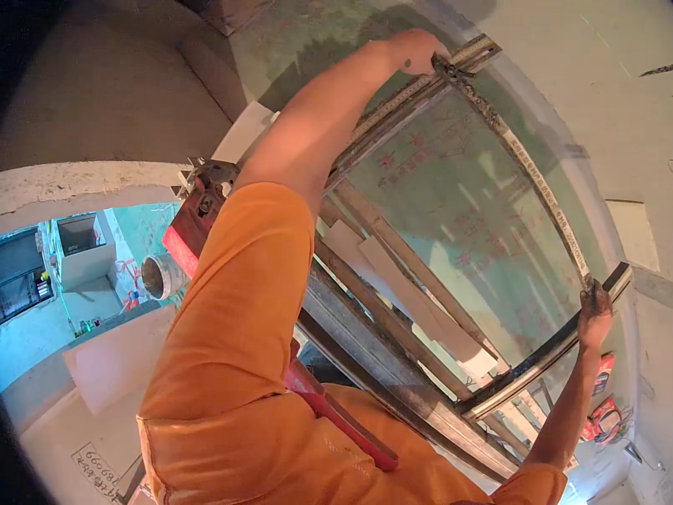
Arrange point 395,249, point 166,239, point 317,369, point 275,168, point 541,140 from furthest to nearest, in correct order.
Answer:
point 541,140, point 317,369, point 395,249, point 166,239, point 275,168

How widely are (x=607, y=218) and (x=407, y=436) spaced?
1462 mm

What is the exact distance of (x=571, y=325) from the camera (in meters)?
0.407

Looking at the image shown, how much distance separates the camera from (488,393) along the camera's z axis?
486 millimetres

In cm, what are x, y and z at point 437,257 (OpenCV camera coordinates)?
(51.0, 2.4, 124.6)

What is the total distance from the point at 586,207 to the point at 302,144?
5.237 feet

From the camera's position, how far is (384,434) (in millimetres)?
364

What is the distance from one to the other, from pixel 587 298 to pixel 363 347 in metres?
0.511

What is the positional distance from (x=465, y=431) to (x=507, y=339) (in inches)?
40.05

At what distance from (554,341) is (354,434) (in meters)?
0.515

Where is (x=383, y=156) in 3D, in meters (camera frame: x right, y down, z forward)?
(0.226, -0.484, 1.224)

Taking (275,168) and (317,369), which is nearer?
(275,168)

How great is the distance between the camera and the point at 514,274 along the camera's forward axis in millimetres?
1156

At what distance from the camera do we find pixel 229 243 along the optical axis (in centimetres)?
17.8

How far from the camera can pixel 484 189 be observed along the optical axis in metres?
1.104

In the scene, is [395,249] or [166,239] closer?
[166,239]

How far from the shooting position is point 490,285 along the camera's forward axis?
120.3 centimetres

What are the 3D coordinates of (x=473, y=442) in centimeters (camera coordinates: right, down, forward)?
(36.0, 53.2, 49.5)

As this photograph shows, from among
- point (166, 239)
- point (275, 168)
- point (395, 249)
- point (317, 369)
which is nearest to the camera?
point (275, 168)

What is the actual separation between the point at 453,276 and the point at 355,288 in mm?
913

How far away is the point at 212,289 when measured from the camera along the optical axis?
16.1 cm

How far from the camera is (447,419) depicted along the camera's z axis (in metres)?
0.497
